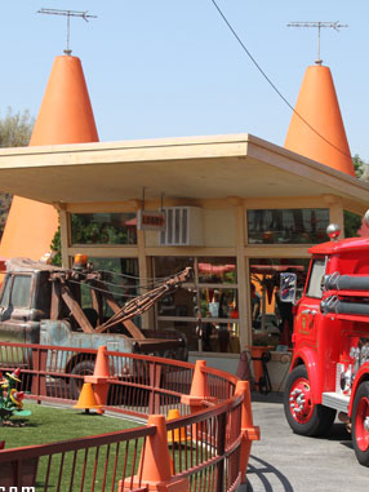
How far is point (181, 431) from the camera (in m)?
9.586
